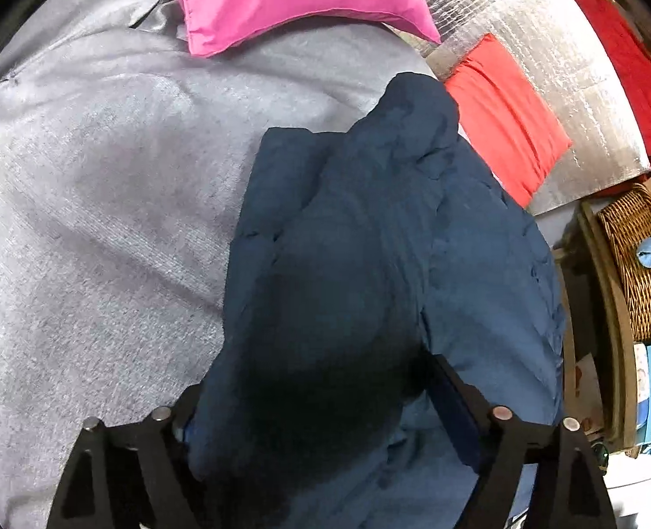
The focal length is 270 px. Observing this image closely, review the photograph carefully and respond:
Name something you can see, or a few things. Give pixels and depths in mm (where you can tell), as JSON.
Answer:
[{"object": "navy garment", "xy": [352, 226], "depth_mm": 115}, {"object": "orange-red cushion", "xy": [506, 115], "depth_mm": 473}, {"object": "pink pillow", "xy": [295, 9]}, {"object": "grey bed cover", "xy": [87, 203]}, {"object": "wicker basket", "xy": [644, 298]}, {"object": "silver quilted mat", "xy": [571, 72]}]

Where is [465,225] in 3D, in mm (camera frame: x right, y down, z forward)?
(91, -27, 160)

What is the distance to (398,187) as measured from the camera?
0.137 meters

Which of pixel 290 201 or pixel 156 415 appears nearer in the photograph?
pixel 156 415

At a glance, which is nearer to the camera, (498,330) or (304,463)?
(304,463)

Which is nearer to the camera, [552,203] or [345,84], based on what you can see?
[345,84]

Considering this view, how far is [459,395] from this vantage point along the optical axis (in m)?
0.078

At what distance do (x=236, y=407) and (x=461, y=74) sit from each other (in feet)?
2.325

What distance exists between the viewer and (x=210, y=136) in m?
0.144

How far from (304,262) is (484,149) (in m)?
0.595

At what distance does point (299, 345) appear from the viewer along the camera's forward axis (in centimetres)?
8.8

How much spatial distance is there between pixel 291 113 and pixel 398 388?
0.203 metres

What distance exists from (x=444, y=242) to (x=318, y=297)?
0.094 metres

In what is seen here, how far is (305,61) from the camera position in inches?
9.42

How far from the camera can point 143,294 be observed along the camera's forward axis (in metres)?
0.099

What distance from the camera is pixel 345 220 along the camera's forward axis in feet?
0.380

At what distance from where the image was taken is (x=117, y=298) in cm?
9.1

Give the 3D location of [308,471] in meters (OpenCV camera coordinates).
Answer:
(-0.006, 0.068, 0.070)
